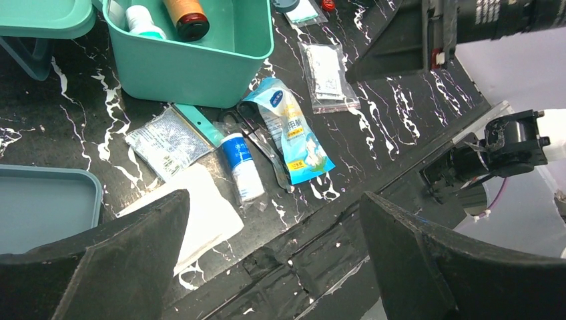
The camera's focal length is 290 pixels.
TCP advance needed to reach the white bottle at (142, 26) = 0.256 metres.
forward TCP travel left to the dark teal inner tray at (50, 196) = 0.076 metres.
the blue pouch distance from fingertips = 0.253 metres.
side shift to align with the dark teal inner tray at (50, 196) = Left: 0.227 metres.
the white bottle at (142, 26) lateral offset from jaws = Left: 0.157 metres.
